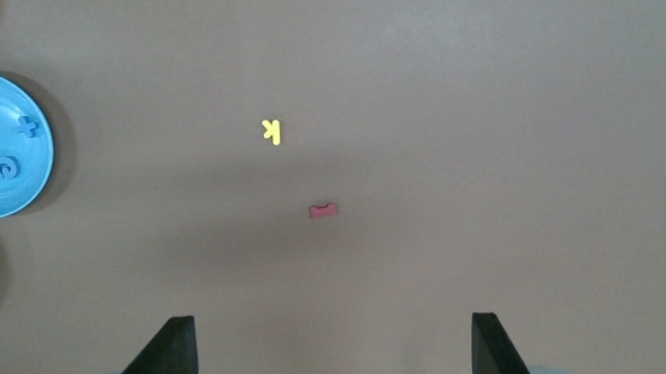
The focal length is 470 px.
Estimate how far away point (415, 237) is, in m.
0.66
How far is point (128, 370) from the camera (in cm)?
11.6
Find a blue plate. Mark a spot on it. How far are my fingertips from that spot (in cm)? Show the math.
Where the fingertips would meet: at (333, 322), depth: about 16.4 cm
Blue plate: at (13, 138), depth: about 62.6 cm
Forward = object depth - fingertip depth = 62.6 - 16.4 = 46.2 cm
Right of the fingertips: about -46.2 cm
Down from the fingertips: about -7.8 cm
Straight-line distance = sqrt(forward^2 + right^2 + down^2) = sqrt(46.2^2 + (-46.2)^2 + (-7.8)^2) = 65.8 cm
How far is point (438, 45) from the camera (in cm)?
62.1
